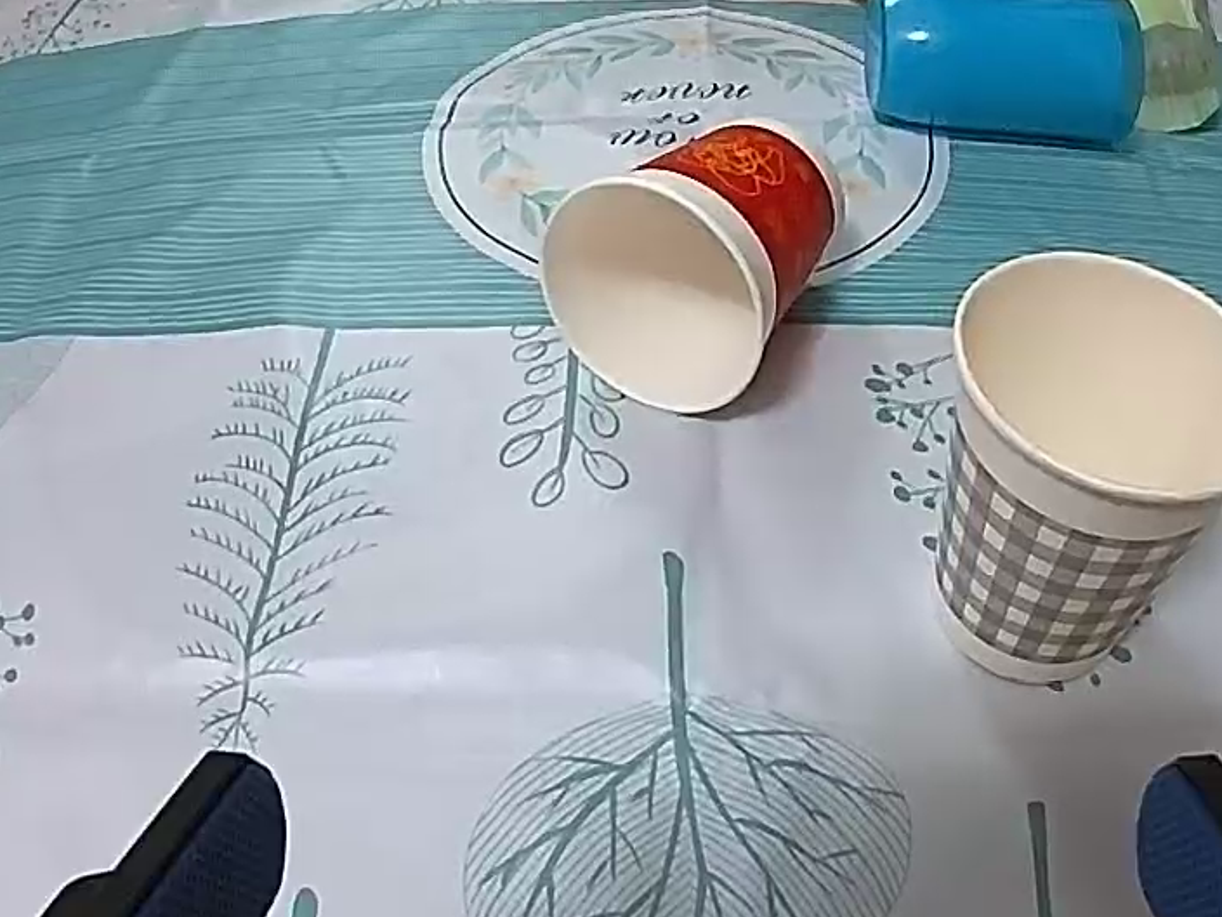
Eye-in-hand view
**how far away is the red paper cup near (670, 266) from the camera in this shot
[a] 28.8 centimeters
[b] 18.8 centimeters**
a

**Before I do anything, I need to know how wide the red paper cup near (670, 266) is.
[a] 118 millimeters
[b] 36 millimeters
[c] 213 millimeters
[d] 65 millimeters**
d

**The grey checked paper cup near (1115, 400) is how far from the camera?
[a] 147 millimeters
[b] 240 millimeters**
b

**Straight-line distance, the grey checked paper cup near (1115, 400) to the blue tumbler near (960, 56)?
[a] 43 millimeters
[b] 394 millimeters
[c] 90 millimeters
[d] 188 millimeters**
d

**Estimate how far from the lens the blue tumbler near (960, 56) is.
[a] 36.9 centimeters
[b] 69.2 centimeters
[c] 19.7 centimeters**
a

